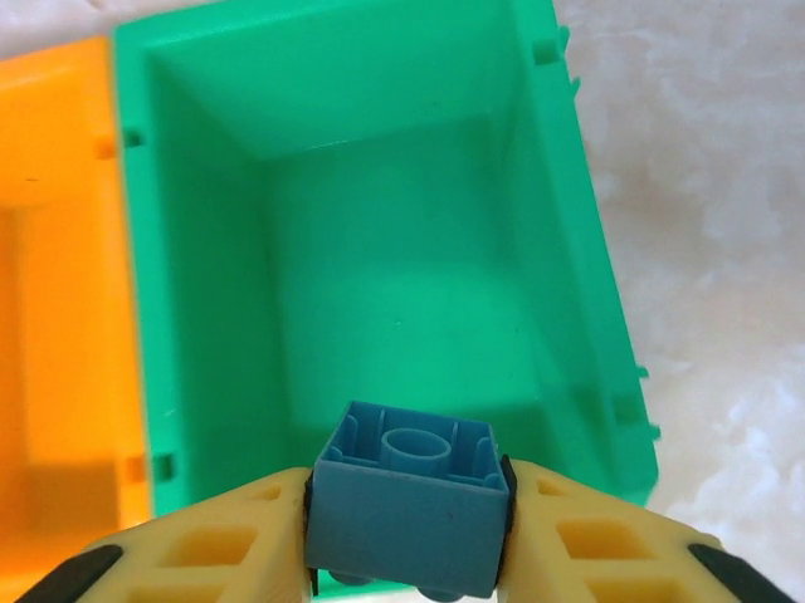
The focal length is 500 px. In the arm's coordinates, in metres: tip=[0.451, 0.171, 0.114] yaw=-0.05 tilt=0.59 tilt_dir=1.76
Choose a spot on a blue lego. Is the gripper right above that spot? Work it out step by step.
Blue lego: pixel (409, 508)
Going straight down, the gripper lands at: (406, 493)
Error right in the image: about 0.003 m
Error up in the image: about 0.002 m
Image right, in the arm's axes = (cos(yaw), sin(yaw)) = (cos(-0.05), sin(-0.05)) = (0.999, -0.050)
Image up, in the arm's axes = (-sin(yaw), cos(yaw)) = (0.050, 0.999)
Move = error right * image right + error up * image up = 0.003 * (0.999, -0.050) + 0.002 * (0.050, 0.999) = (0.003, 0.002) m
Goal = tip + move = (0.451, 0.171) + (0.003, 0.002) = (0.454, 0.173) m
Length of the move = sqrt(0.003^2 + 0.002^2) = 0.004 m
Lined up (within 0.02 m)? 0.004 < 0.02, so yes
